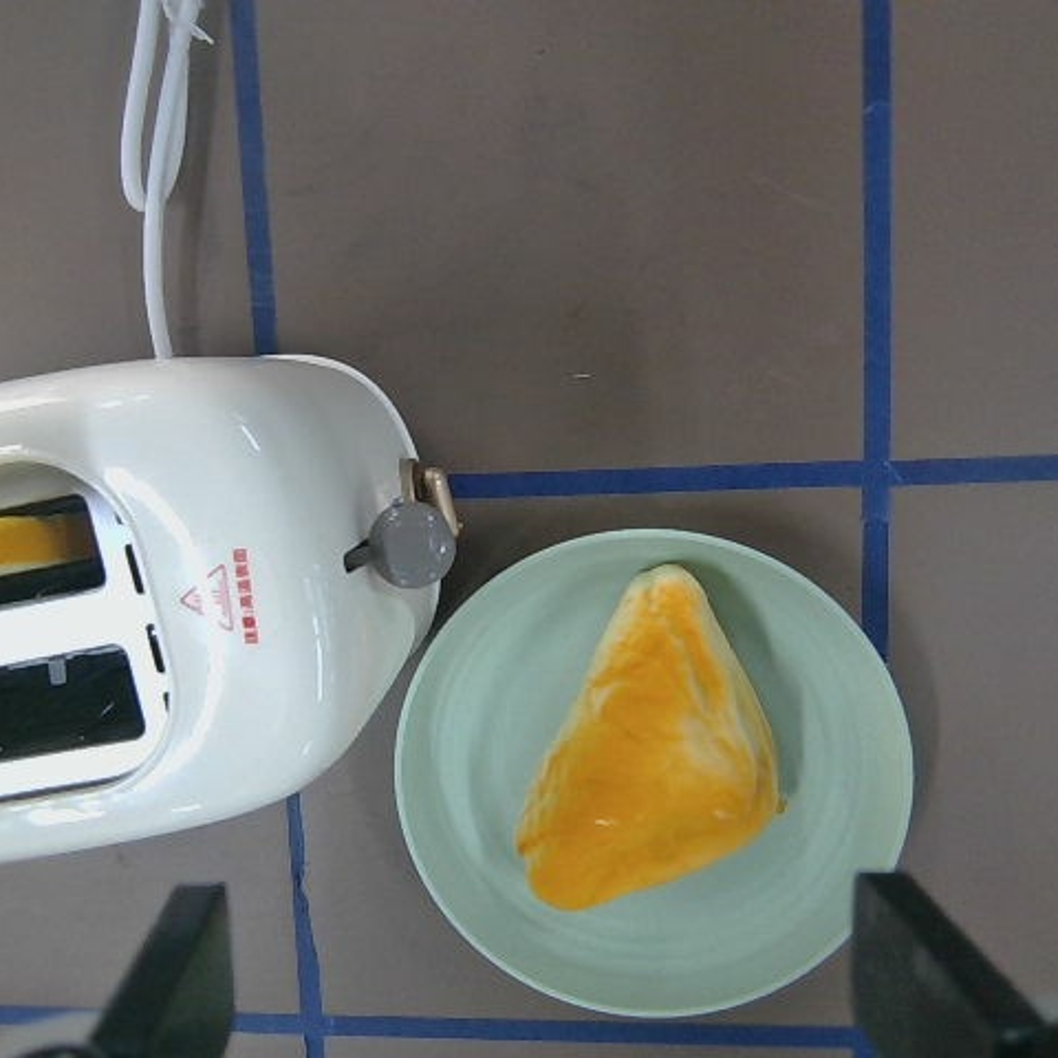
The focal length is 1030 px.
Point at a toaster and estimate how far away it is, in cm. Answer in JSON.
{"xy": [162, 682], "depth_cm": 27.2}
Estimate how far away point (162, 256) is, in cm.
41.4
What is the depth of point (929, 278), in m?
0.383
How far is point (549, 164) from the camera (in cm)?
39.3
